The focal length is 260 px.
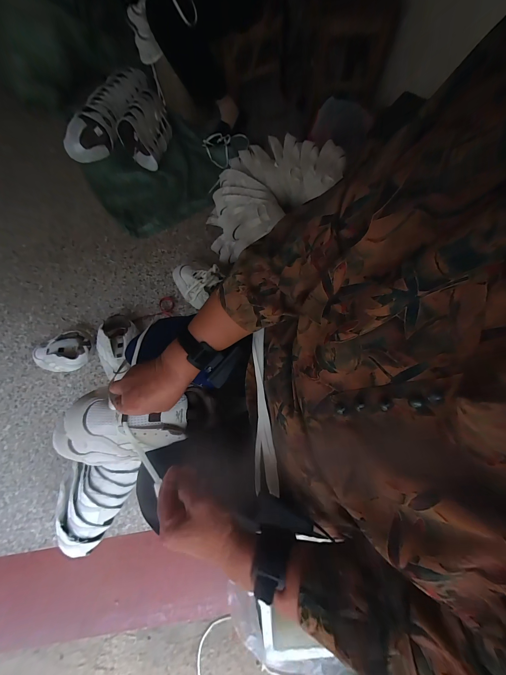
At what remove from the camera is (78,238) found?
109.2 cm

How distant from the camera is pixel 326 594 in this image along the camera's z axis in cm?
25.9

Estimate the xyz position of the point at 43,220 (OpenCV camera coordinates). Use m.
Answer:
(-0.891, -0.495, 1.119)

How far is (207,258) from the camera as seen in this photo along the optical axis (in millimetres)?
985

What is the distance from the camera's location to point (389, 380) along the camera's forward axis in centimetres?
21.8

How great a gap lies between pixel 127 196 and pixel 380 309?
4.203 feet

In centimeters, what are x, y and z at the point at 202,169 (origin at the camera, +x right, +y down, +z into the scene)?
(-22.5, -74.3, 116.6)

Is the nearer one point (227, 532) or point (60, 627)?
point (227, 532)

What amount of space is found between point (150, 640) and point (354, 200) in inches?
43.77

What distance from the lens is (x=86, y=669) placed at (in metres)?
0.703

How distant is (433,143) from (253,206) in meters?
0.673

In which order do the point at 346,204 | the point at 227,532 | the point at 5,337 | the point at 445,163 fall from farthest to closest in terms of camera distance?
the point at 5,337 → the point at 227,532 → the point at 346,204 → the point at 445,163

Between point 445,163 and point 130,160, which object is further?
point 130,160

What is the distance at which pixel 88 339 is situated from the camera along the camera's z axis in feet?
2.903

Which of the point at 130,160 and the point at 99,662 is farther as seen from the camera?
the point at 130,160

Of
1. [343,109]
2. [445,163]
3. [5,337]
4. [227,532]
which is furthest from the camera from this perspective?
[343,109]

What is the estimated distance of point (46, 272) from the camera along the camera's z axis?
3.403ft

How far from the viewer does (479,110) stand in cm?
13.2

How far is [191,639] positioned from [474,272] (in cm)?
106.6

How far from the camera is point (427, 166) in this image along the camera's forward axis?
14.7 cm

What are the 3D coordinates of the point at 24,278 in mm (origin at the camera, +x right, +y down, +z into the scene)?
(-900, -233, 1036)

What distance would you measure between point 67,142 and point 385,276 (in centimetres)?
155.7

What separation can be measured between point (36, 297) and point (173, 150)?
32.05 inches
